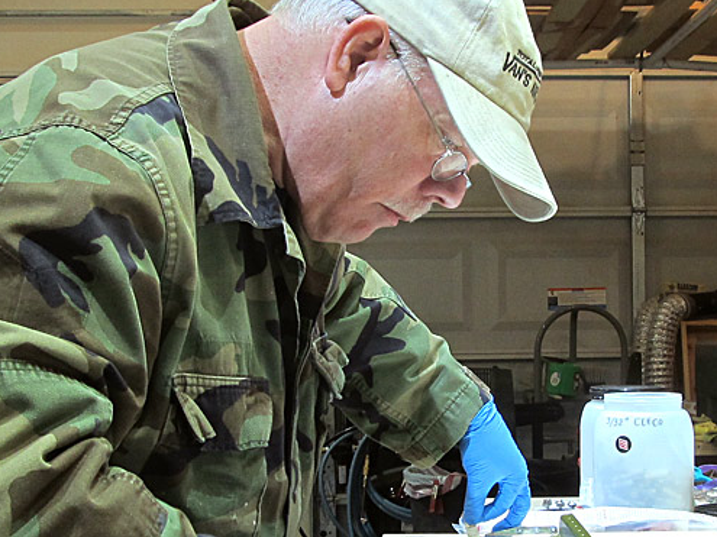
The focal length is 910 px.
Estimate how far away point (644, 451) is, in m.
1.905
